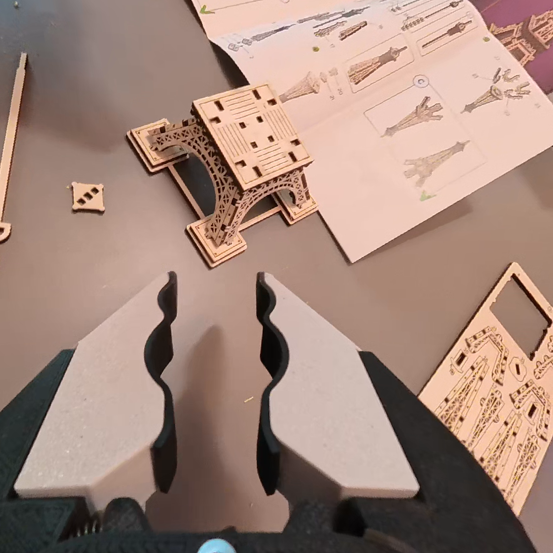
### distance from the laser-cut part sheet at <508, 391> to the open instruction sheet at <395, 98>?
20.2 centimeters

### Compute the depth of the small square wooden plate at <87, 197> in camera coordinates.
It's 16.8 centimeters away.

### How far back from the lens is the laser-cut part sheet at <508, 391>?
Looks like 26.0 centimeters.

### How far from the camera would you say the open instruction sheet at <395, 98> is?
Maybe 26.0 centimeters.

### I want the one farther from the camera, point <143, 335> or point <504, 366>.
Looks like point <504, 366>.

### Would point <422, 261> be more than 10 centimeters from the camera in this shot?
yes

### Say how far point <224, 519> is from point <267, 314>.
10.6 centimeters or so.

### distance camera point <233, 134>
Estimated at 17.6 centimeters.

